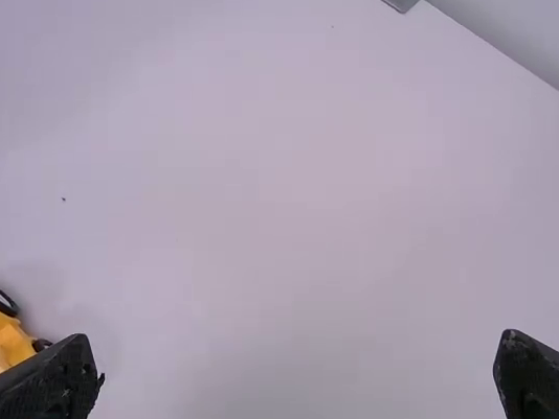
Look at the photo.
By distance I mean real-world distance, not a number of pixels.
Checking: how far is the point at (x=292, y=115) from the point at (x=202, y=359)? approx 18 cm
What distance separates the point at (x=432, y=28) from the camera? 36 cm from the camera.
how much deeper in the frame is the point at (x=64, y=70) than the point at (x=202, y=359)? Something like 6 cm.
